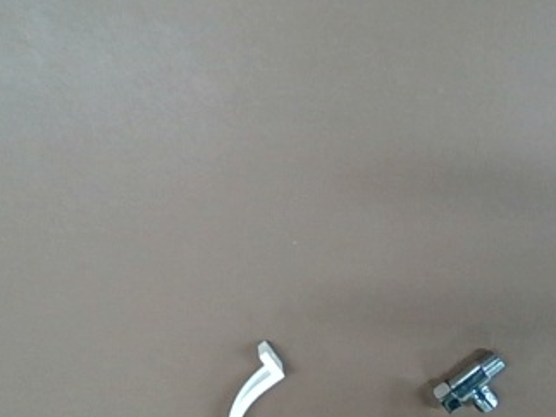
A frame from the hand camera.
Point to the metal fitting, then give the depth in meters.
(474,385), 0.511m
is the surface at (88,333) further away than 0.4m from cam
Yes
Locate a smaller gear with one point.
No smaller gear visible
